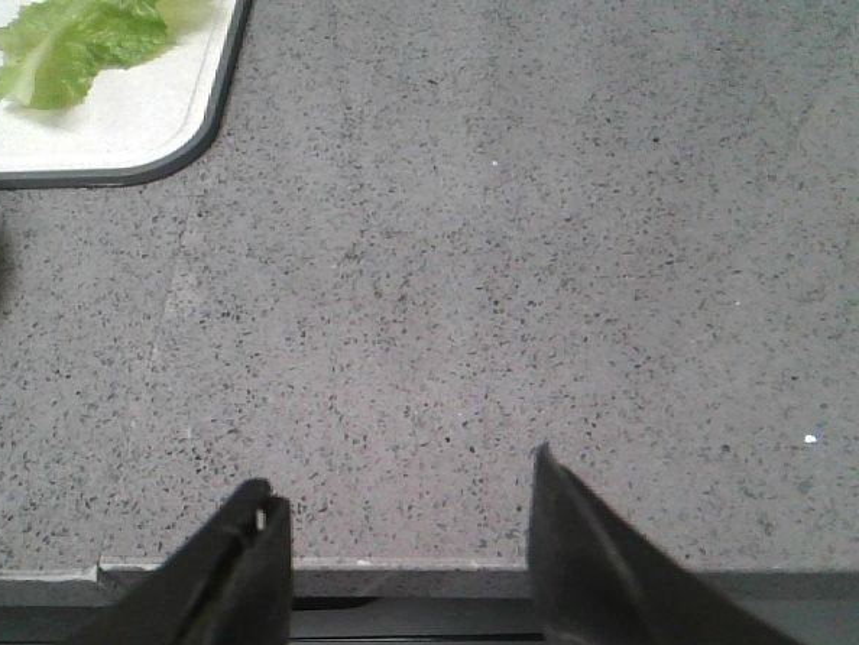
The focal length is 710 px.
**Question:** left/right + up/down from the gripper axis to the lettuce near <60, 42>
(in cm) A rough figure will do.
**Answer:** Left by 19 centimeters, up by 8 centimeters.

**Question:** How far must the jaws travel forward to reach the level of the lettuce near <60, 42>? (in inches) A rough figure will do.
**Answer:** Approx. 13 inches.

